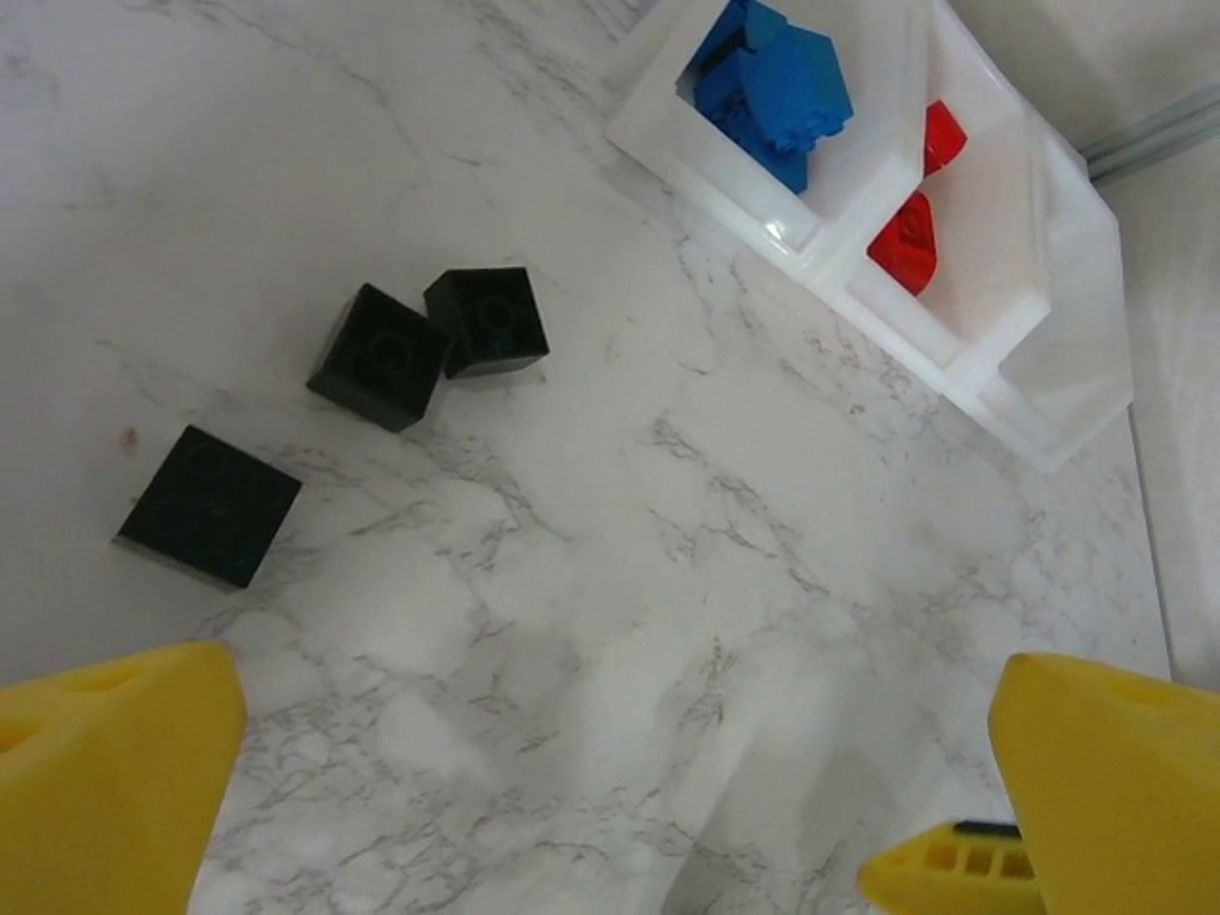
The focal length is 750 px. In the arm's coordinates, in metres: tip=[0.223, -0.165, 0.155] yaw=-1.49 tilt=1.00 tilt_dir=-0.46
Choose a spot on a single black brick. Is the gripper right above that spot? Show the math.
Single black brick: at (210, 504)
Going straight down, the gripper lands at: (282, 675)
Gap right in the picture ~ -0.028 m
Gap up in the picture ~ 0.041 m
Picture right, in the arm's axes = (cos(yaw), sin(yaw)) = (cos(-1.49), sin(-1.49)) = (0.081, -0.997)
Picture up, in the arm's axes = (-sin(yaw), cos(yaw)) = (0.997, 0.081)
Move = gap right * picture right + gap up * picture up = -0.028 * (0.081, -0.997) + 0.041 * (0.997, 0.081) = (0.039, 0.031) m
Goal = tip + move = (0.223, -0.165) + (0.039, 0.031) = (0.262, -0.134) m
Distance to move = sqrt(0.039**2 + 0.031**2) = 0.050 m
Lined up (within 0.02 m)? 0.050 >= 0.02, so no
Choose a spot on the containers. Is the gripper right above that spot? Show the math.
Containers: at (668, 134)
Going straight down, the gripper lands at: (282, 675)
Gap right in the picture ~ 0.108 m
Gap up in the picture ~ 0.210 m
Picture right, in the arm's axes = (cos(yaw), sin(yaw)) = (cos(-1.49), sin(-1.49)) = (0.081, -0.997)
Picture up, in the arm's axes = (-sin(yaw), cos(yaw)) = (0.997, 0.081)
Move = gap right * picture right + gap up * picture up = 0.108 * (0.081, -0.997) + 0.210 * (0.997, 0.081) = (0.218, -0.091) m
Goal = tip + move = (0.223, -0.165) + (0.218, -0.091) = (0.441, -0.256) m
Distance to move = sqrt(0.218**2 + (-0.091)**2) = 0.236 m
Lined up (within 0.02 m)? 0.236 >= 0.02, so no
